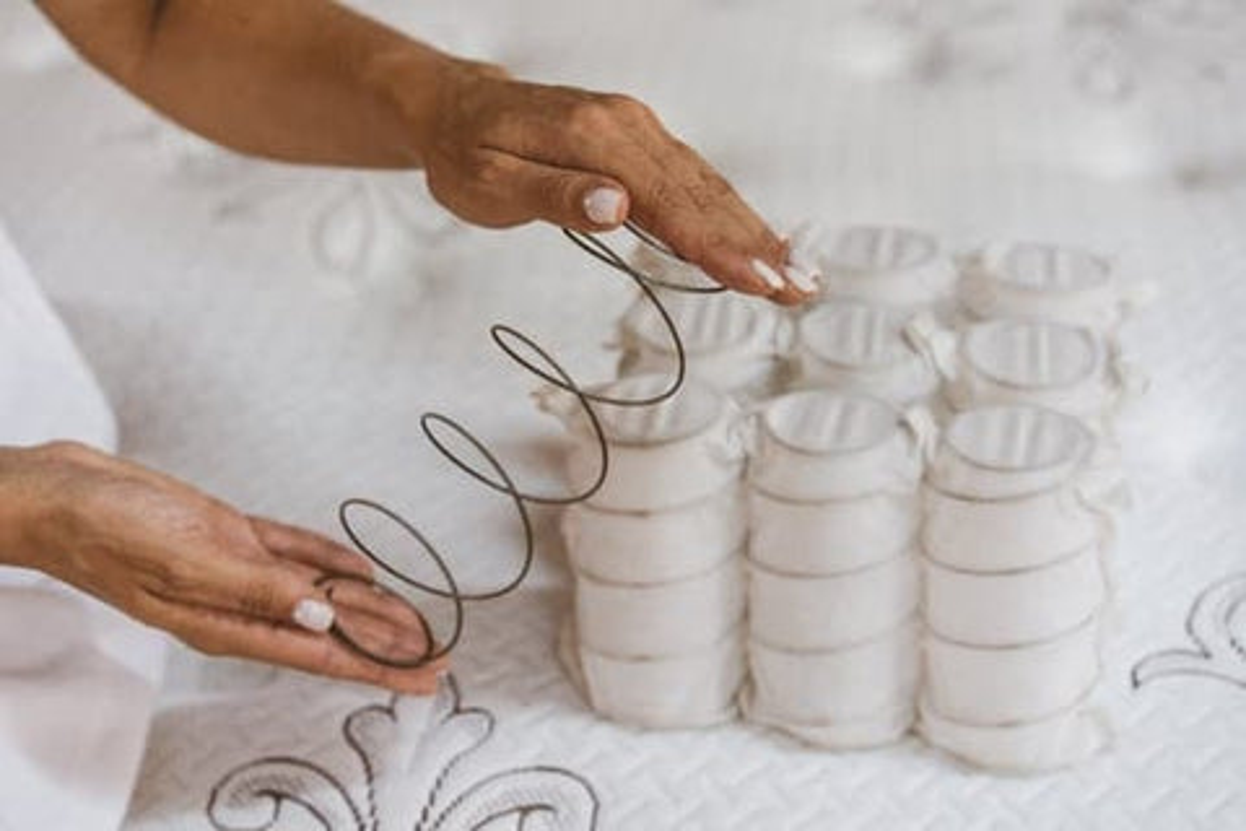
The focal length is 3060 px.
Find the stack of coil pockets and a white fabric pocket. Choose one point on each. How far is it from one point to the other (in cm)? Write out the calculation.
Stack of coil pockets: pixel (860, 502), depth ≈ 104.3 cm
White fabric pocket: pixel (652, 445), depth ≈ 105.2 cm
Difference in the image plane ≈ 7.3 cm
Depth difference = 105.2 - 104.3 = 0.9 cm
Total distance = √(difference in the image plane² + depth difference²) = √(7.3² + 0.9²) = 7.4 cm
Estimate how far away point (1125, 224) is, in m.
1.36
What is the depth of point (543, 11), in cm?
146.9
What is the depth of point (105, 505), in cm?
100.3
